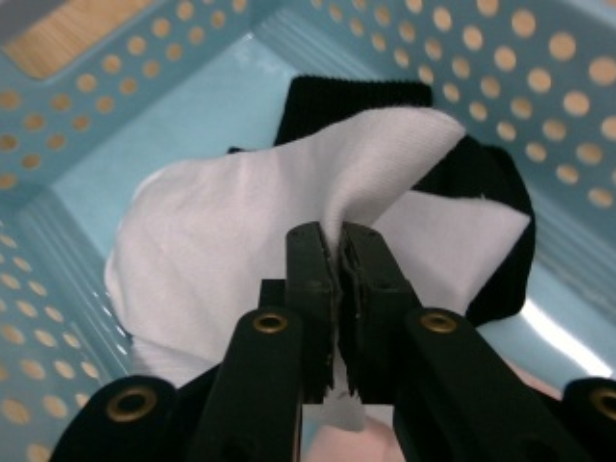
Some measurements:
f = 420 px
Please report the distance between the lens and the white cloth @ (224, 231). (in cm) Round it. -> Roughly 17 cm.
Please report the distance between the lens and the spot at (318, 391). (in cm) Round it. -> Roughly 8 cm.
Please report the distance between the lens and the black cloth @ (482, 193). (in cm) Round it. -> Roughly 16 cm.
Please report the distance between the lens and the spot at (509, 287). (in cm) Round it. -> Roughly 16 cm.
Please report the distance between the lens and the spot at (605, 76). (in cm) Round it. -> Roughly 14 cm.
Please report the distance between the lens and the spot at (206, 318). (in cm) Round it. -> Roughly 16 cm.
